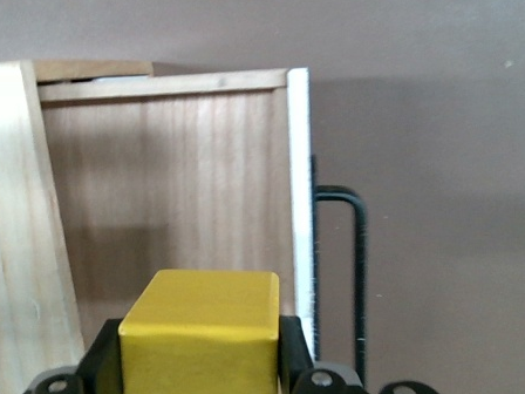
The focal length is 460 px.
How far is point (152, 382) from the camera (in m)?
0.145
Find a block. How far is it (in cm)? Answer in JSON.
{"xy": [198, 334], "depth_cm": 14.1}
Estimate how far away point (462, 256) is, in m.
0.418
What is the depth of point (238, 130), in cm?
29.9
